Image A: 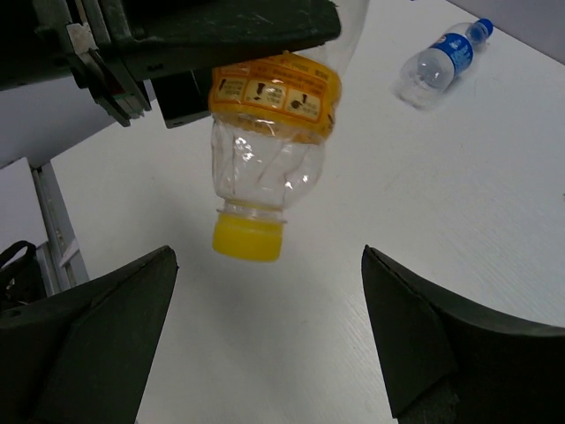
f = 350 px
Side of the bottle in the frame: right.
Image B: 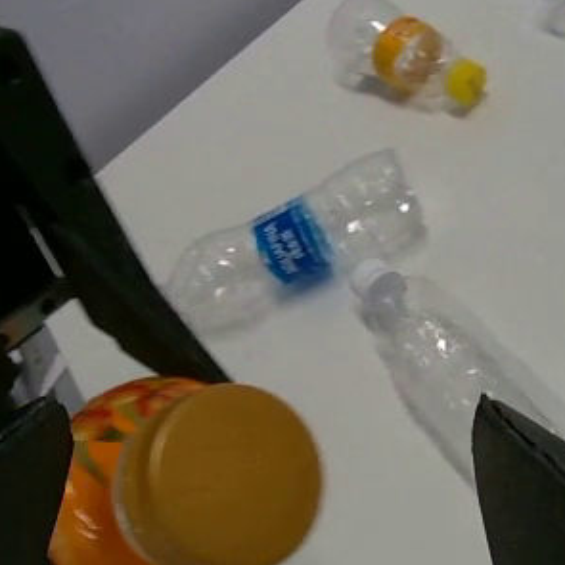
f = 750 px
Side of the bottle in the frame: right.
